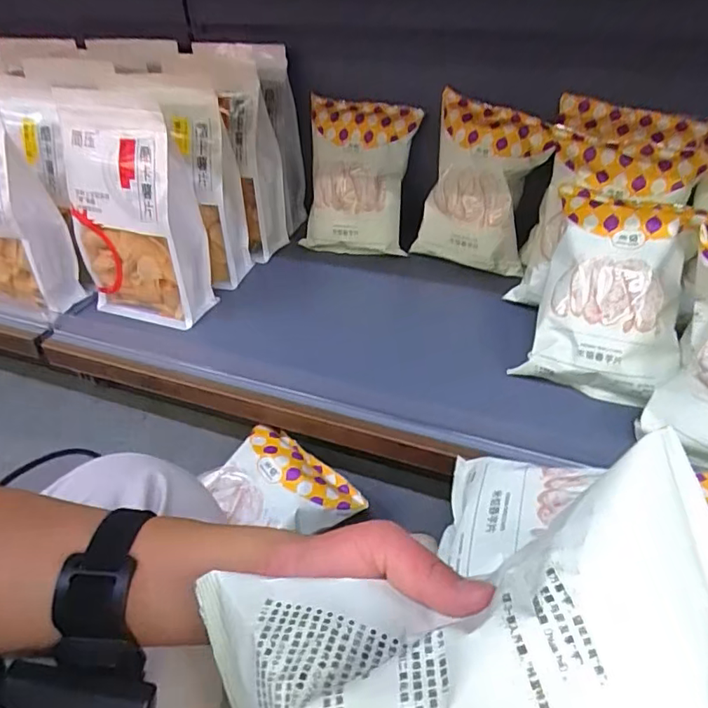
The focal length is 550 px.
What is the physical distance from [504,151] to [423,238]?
0.164 meters

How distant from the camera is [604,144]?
1.947 ft

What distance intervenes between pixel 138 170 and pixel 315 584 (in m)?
0.565

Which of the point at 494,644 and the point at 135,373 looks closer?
the point at 494,644

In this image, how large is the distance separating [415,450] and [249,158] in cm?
48.3

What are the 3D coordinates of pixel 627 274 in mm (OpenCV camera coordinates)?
(267, -78, 535)

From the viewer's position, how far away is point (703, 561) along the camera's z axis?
19.8cm

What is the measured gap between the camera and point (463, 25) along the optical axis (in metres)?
0.617

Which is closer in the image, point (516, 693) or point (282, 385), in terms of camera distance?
point (516, 693)

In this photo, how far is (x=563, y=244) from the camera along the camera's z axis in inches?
22.51

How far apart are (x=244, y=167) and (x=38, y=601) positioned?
0.640 meters

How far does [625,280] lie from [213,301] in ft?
1.703

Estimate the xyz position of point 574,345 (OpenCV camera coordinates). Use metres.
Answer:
(0.218, -0.008, 0.543)

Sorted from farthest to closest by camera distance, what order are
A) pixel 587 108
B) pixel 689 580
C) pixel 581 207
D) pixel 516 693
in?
1. pixel 587 108
2. pixel 581 207
3. pixel 689 580
4. pixel 516 693

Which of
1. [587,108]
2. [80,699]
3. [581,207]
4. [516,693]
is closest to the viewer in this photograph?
[516,693]

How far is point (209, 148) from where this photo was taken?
0.706m

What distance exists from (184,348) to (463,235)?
388mm

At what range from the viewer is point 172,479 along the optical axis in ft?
1.351

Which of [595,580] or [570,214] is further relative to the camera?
[570,214]

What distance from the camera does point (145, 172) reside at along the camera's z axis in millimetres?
640

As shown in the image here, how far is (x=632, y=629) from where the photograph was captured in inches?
7.00

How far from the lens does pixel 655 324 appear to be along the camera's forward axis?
0.517m

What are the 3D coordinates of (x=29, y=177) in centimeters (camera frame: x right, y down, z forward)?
(-41.5, -22.5, 70.1)
